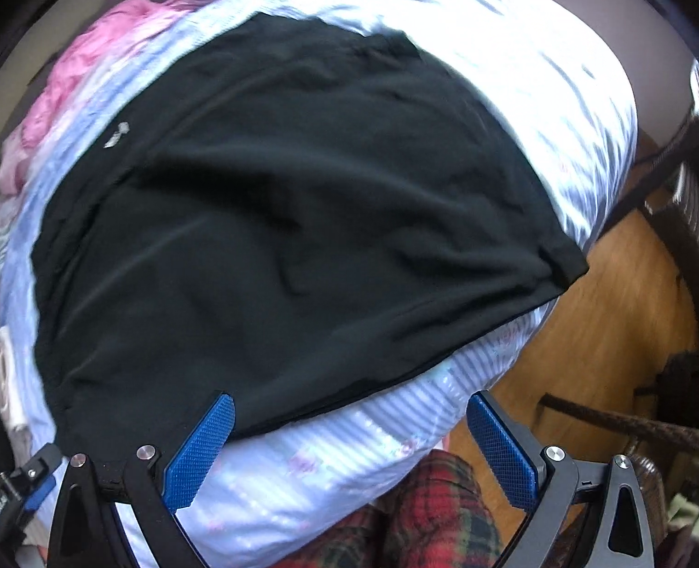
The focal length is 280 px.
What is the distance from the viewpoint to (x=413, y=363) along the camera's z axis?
14.3 centimetres

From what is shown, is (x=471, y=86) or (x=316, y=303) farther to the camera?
(x=471, y=86)

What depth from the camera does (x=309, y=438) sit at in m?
0.149

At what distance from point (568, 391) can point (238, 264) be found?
2.659 ft

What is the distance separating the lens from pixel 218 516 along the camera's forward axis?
0.138 meters

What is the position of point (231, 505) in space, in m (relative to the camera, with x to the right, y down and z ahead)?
(-0.084, 0.153, 0.140)

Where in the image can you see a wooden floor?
[622,321]

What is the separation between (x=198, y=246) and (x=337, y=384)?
12.3cm

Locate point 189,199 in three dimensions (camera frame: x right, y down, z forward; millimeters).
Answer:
(-112, -61, 170)

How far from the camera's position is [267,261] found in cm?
16.0

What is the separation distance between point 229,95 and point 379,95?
12.0 cm

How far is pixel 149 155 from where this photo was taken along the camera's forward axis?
6.86 inches

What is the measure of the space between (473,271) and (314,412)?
4.65 inches

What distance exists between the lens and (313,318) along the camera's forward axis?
15.2cm

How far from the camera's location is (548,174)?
161 mm

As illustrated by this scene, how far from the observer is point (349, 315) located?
0.494 feet

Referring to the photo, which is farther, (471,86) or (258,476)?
(471,86)

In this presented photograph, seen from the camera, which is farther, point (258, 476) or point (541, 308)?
point (541, 308)
